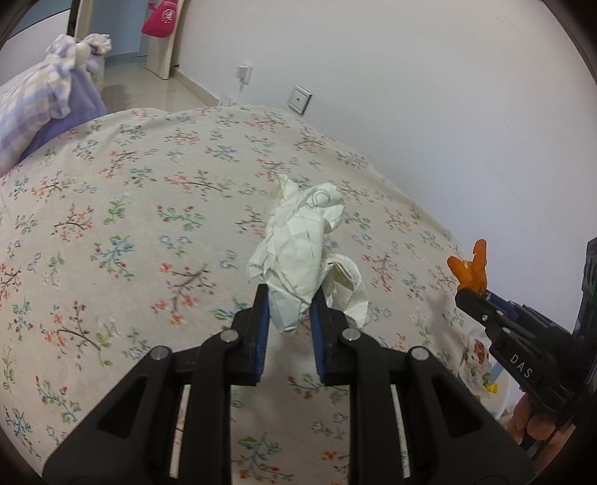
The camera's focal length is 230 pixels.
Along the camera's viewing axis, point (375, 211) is 32.4 cm out.
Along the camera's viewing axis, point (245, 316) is 8.8 cm out.
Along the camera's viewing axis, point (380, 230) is 29.9 cm out.
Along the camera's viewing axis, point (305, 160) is 36.0 cm out.
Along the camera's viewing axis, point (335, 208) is 12.1 cm out.
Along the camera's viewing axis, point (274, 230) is 11.5 cm out.
